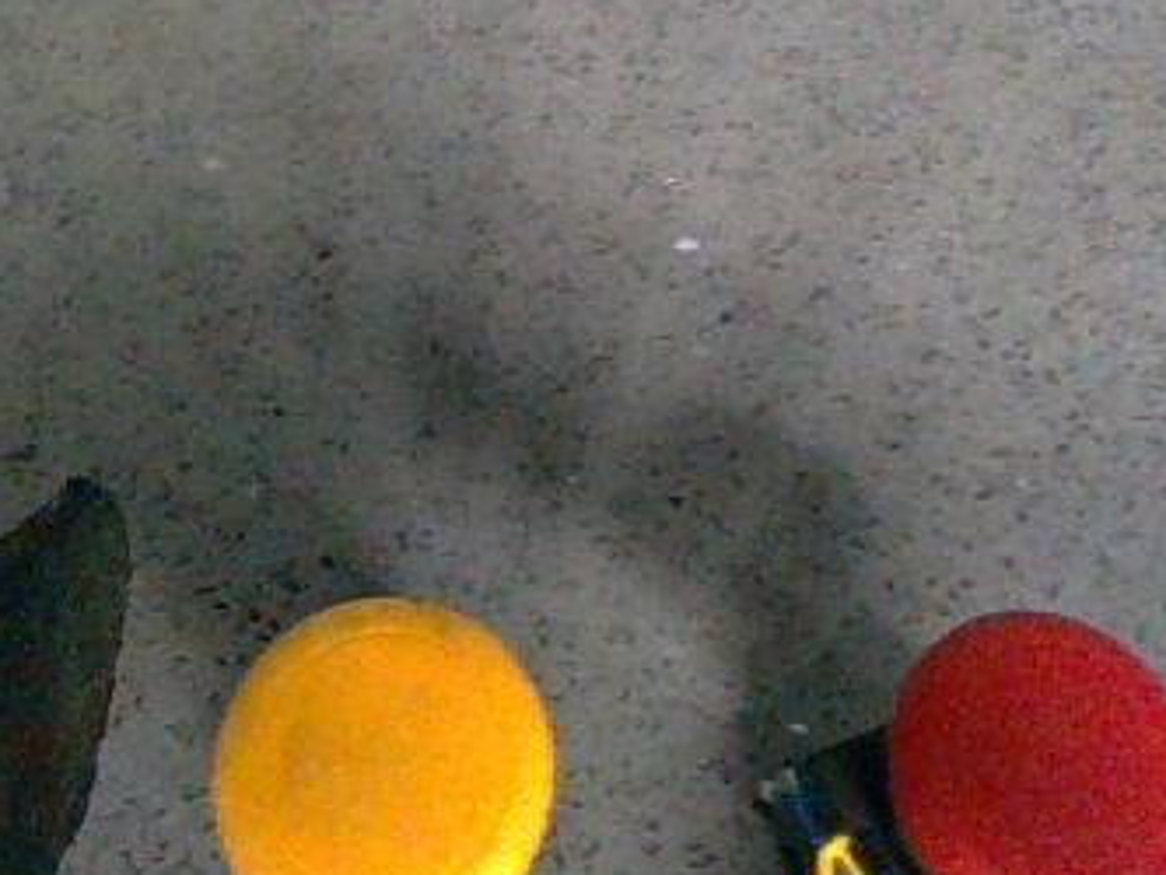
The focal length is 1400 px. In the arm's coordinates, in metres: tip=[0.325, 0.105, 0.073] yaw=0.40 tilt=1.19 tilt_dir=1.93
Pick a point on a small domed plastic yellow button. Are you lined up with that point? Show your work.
Small domed plastic yellow button: at (386, 778)
Going straight down, the gripper lands at: (559, 790)
Error right in the image ~ -0.020 m
Error up in the image ~ 0.000 m
Image right, in the arm's axes = (cos(yaw), sin(yaw)) = (cos(0.40), sin(0.40)) = (0.921, 0.389)
Image up, in the arm's axes = (-sin(yaw), cos(yaw)) = (-0.389, 0.921)
Move = error right * image right + error up * image up = -0.020 * (0.921, 0.389) + 0.000 * (-0.389, 0.921) = (-0.018, -0.008) m
Target = tip + move = (0.325, 0.105) + (-0.018, -0.008) = (0.307, 0.097) m
Length of the move = sqrt((-0.018)**2 + (-0.008)**2) = 0.01970 m
Lined up (within 0.02 m)? 0.01970 < 0.02, so yes
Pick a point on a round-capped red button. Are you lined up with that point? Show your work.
Round-capped red button: at (1048, 778)
Going straight down, the gripper lands at: (559, 790)
Error right in the image ~ 0.055 m
Error up in the image ~ 0.004 m
Image right, in the arm's axes = (cos(yaw), sin(yaw)) = (cos(0.40), sin(0.40)) = (0.921, 0.389)
Image up, in the arm's axes = (-sin(yaw), cos(yaw)) = (-0.389, 0.921)
Move = error right * image right + error up * image up = 0.055 * (0.921, 0.389) + 0.004 * (-0.389, 0.921) = (0.049, 0.025) m
Target = tip + move = (0.325, 0.105) + (0.049, 0.025) = (0.374, 0.130) m
Length of the move = sqrt(0.049**2 + 0.025**2) = 0.055 m
Lined up (within 0.02 m)? 0.055 >= 0.02, so no
